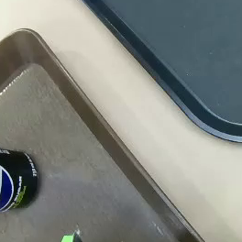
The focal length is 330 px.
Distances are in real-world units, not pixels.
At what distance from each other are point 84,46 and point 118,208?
135 millimetres

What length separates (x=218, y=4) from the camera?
0.247 meters

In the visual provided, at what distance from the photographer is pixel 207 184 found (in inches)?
9.12

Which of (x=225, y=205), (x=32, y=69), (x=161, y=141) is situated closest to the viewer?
(x=225, y=205)

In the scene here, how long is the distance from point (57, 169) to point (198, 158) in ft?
0.365

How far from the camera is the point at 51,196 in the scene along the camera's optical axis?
0.854ft

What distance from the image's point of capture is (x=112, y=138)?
24.9 cm

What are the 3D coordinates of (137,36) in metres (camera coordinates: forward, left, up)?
(0.260, -0.012, 0.067)

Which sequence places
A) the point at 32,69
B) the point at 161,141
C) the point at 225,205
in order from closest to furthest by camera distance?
the point at 225,205, the point at 161,141, the point at 32,69

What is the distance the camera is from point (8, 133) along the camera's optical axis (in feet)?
0.919

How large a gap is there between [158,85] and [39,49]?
10.7 cm

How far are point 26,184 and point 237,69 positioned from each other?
182 millimetres

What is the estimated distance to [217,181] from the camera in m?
0.230

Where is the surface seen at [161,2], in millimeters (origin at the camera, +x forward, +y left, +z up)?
(260, -31, 98)

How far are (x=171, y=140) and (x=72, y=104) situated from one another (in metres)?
0.085

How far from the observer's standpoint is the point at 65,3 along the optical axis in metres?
0.287

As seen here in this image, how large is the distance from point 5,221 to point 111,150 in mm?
115

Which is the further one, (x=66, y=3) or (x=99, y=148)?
(x=66, y=3)

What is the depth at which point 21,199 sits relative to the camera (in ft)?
0.793

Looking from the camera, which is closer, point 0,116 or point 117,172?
point 117,172

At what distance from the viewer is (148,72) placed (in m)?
0.256

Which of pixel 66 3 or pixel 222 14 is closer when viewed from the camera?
pixel 222 14

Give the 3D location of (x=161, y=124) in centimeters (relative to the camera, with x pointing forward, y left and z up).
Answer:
(24.8, -3.0, -0.2)
